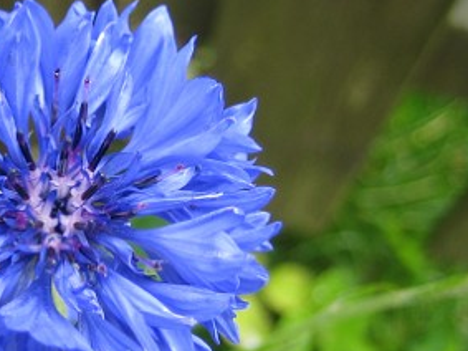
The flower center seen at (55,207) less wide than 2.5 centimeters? Yes.
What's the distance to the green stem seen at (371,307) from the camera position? 15.7 centimeters.
